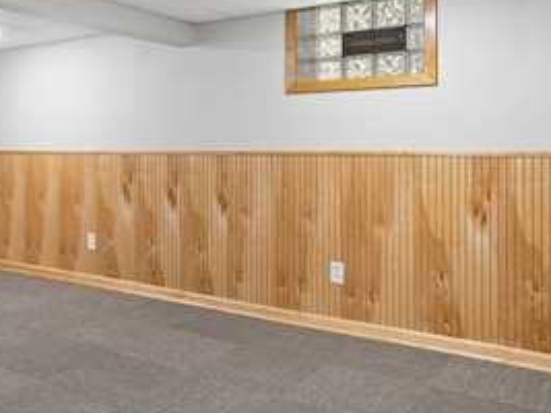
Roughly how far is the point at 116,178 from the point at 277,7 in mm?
2057

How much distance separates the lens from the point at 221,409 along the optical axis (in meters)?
3.02

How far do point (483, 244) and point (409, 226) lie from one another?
442 mm

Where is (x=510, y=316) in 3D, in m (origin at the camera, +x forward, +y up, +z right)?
(3.94, -0.62, 1.33)

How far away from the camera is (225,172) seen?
479 cm

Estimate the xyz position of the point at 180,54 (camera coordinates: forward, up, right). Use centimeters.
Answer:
(495, 125, -79)

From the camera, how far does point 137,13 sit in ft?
14.0

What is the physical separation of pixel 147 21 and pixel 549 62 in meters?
2.60

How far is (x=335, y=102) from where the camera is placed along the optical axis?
4.38 meters

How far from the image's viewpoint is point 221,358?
12.2ft

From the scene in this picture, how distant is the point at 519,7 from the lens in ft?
12.5

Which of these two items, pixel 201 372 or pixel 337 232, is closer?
pixel 201 372

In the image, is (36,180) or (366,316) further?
(36,180)

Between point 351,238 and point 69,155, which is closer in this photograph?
point 351,238

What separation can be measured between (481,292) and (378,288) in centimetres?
62

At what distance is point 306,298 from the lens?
4.55 meters

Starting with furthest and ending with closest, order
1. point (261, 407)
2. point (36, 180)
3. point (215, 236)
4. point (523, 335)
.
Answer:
point (36, 180) > point (215, 236) > point (523, 335) > point (261, 407)

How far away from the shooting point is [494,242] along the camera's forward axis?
3.94m

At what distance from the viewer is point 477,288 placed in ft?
13.1

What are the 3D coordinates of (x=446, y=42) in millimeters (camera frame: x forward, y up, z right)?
(3999, 1036, 1044)

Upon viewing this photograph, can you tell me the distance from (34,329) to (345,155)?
2417mm

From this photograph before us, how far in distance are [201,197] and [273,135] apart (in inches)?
30.8

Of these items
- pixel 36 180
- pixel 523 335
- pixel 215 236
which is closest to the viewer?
pixel 523 335
